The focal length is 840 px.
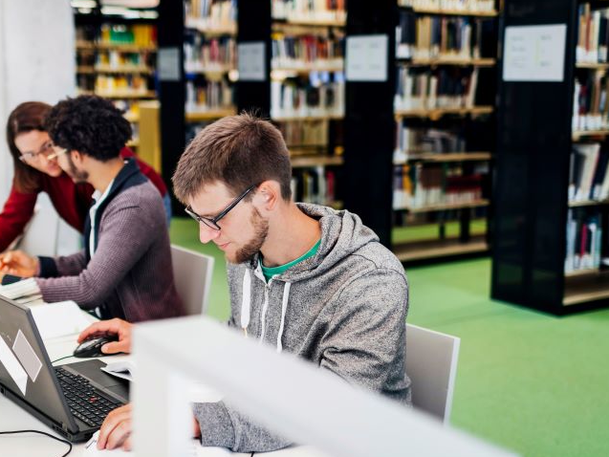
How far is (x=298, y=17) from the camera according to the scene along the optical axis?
7.14m

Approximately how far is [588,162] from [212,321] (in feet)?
14.8

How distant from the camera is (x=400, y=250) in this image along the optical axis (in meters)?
6.49

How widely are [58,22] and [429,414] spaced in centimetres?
379

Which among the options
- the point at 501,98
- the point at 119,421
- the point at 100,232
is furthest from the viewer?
the point at 501,98

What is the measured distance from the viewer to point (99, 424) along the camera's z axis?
1649 mm

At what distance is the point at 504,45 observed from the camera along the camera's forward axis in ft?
16.3

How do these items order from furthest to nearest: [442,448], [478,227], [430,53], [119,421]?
[478,227] → [430,53] → [119,421] → [442,448]

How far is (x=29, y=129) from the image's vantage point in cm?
314

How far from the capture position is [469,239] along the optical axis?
6943 mm

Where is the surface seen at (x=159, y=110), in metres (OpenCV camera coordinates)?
(-1.53, -1.25, 8.75)

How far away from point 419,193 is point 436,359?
181 inches

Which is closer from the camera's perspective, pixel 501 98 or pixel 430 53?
pixel 501 98

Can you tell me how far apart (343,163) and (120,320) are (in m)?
4.27

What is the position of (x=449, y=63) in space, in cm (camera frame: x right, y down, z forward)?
(109, -125, 642)

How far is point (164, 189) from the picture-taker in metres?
3.48

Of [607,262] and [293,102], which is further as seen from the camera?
[293,102]

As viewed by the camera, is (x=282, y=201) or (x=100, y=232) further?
(x=100, y=232)

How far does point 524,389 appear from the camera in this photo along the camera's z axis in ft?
12.3

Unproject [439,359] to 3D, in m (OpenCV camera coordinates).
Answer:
(0.29, 0.28, 1.83)

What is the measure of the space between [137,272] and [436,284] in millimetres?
3438

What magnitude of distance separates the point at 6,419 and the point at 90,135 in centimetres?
117

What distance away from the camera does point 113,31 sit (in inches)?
452
